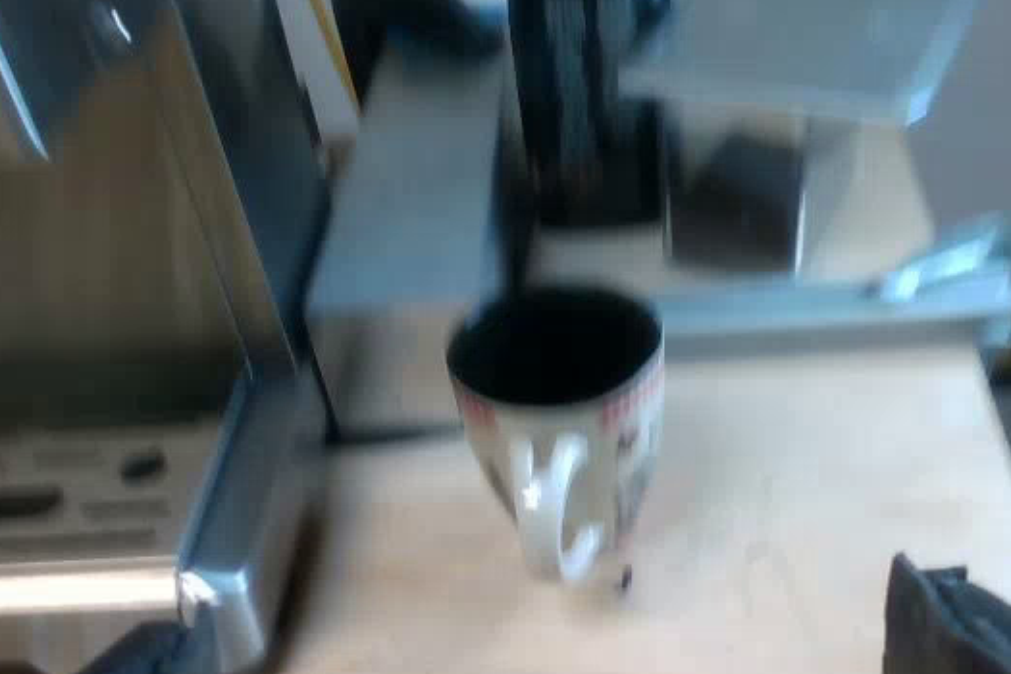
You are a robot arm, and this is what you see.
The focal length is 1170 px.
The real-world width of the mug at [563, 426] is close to 7.4 cm.
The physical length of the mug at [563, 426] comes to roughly 12.0 cm.
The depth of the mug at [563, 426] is 41.8 cm.
